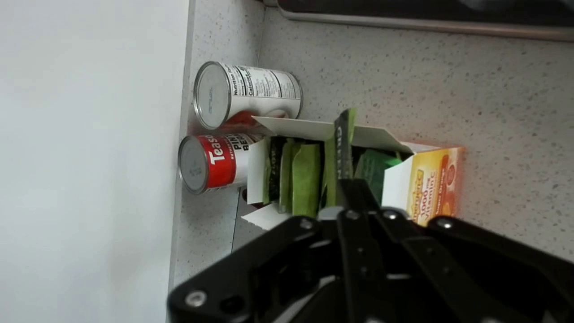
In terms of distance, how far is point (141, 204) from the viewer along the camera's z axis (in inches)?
17.32

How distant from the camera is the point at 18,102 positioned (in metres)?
0.32

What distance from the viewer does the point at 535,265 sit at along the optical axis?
0.10 meters

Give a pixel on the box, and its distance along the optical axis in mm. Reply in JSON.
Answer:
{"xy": [437, 176], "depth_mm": 242}

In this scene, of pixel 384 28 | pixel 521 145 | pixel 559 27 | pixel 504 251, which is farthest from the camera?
pixel 384 28

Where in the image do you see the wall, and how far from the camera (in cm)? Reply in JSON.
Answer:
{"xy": [89, 156], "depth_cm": 37.8}

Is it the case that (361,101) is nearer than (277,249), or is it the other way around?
(277,249)

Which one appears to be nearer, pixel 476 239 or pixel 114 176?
pixel 476 239

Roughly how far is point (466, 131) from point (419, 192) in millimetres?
97

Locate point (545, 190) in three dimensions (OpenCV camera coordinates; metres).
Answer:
(0.191, 0.021, 0.246)

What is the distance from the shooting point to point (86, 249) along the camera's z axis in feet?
1.34

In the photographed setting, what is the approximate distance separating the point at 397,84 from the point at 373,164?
0.433ft

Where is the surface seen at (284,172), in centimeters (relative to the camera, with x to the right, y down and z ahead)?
(-0.5, 0.8, 28.6)

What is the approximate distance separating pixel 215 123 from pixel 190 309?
299 mm

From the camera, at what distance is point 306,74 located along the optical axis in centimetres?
40.4

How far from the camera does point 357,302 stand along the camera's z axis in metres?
0.07

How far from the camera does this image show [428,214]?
0.24 m

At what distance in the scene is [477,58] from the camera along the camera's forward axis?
270 millimetres
